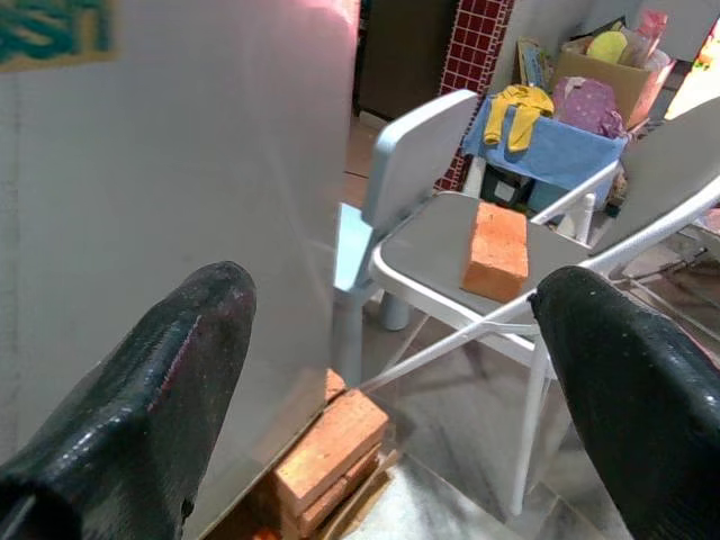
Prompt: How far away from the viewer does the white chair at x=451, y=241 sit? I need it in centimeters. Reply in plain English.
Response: From the lens, the white chair at x=451, y=241 is about 85.2 cm away.

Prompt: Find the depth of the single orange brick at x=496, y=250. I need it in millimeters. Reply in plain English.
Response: The single orange brick at x=496, y=250 has a depth from the camera of 760 mm.

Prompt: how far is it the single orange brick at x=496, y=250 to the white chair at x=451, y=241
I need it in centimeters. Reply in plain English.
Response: The Euclidean distance from the single orange brick at x=496, y=250 to the white chair at x=451, y=241 measures 11.0 cm.

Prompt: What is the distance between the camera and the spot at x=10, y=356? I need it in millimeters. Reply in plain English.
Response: The spot at x=10, y=356 appears at a camera distance of 275 mm.

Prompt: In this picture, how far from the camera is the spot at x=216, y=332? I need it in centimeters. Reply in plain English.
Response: The camera is separated from the spot at x=216, y=332 by 7.9 cm.

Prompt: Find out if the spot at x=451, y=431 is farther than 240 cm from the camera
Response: no

